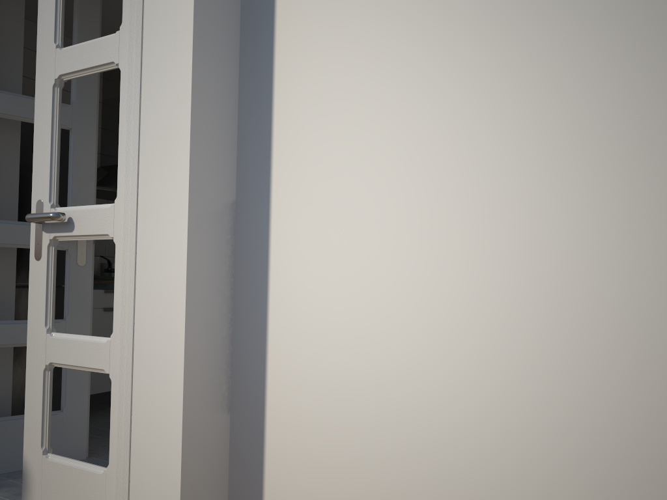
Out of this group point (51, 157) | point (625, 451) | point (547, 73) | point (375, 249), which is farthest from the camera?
point (51, 157)

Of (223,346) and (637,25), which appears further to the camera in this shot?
(223,346)

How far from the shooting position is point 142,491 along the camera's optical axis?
66.7 inches

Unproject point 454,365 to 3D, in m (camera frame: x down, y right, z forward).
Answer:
(0.24, 0.31, 1.46)

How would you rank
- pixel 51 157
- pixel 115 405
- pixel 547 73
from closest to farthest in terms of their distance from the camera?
pixel 547 73 → pixel 115 405 → pixel 51 157

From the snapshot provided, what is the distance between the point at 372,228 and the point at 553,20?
665mm

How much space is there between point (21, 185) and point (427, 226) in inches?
99.4

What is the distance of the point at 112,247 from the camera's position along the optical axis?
4.44 metres

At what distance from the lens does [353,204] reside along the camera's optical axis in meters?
1.61

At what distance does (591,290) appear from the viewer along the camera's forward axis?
1308 mm

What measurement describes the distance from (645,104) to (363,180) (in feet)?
2.28

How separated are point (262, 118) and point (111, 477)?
1234 mm

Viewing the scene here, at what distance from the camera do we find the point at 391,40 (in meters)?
1.57

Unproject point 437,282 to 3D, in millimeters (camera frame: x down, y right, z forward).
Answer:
(27, 268, 1488)

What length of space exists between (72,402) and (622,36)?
2603mm

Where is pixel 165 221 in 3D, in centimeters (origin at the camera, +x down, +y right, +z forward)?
(-15, -49, 168)

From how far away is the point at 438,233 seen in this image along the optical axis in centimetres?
149

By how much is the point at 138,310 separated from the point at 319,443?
66cm

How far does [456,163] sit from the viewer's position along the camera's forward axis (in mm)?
1471

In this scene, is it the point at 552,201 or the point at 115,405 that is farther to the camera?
the point at 115,405

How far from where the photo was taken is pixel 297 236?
5.59 ft

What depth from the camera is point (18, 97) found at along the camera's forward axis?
2.56 meters
